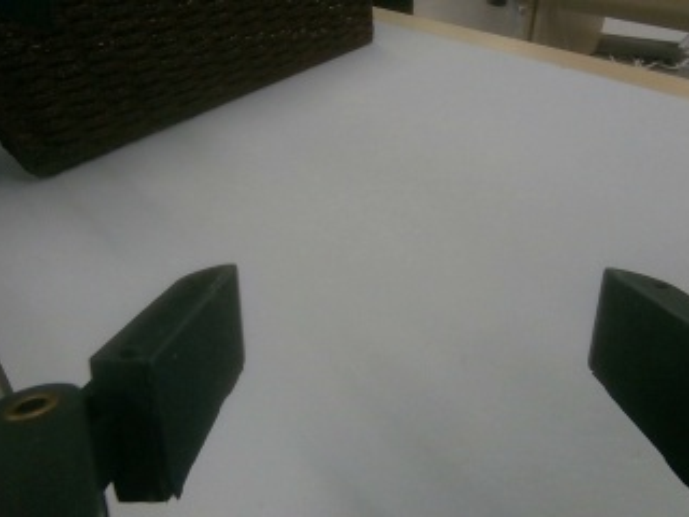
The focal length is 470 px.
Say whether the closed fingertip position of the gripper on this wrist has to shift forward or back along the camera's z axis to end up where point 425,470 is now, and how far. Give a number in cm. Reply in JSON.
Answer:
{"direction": "forward", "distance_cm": 6.8}

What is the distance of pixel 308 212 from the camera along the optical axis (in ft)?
1.015

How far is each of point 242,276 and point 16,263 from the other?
0.151 metres

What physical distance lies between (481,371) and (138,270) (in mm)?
205

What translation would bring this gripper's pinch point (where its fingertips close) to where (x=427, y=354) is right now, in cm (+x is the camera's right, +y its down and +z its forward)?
(2.3, 3.9, 10.7)

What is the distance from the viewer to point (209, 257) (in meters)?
0.287

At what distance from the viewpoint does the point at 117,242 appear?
308 millimetres

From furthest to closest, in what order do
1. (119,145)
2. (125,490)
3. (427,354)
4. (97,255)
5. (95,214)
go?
(119,145)
(95,214)
(97,255)
(427,354)
(125,490)

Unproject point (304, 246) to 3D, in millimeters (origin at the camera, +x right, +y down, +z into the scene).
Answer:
(-23, -7, 285)

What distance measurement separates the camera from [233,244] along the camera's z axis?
29.4 cm

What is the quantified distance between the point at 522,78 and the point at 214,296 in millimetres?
425

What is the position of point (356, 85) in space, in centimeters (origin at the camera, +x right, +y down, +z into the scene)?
(1.2, -16.6, 44.7)

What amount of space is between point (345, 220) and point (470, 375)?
13.0 centimetres

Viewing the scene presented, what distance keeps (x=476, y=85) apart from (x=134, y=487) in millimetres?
429

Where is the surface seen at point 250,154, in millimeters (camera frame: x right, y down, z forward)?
(-73, -82, 372)

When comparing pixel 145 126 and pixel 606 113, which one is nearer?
pixel 606 113

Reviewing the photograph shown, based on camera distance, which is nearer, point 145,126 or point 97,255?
point 97,255

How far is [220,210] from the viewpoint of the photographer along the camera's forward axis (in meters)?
0.321

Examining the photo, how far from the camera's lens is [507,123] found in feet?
1.204

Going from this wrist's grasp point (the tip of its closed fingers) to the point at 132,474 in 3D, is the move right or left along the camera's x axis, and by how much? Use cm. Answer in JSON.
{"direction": "left", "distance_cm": 4.7}

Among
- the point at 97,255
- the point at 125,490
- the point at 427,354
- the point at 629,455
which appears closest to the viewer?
the point at 125,490

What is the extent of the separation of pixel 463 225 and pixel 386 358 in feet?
0.354

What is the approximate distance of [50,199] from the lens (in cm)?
35.6

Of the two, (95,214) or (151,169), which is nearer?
(95,214)

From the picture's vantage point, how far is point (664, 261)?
243mm

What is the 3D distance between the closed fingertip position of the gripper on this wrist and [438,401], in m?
0.108

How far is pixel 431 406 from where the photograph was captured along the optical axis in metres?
0.199
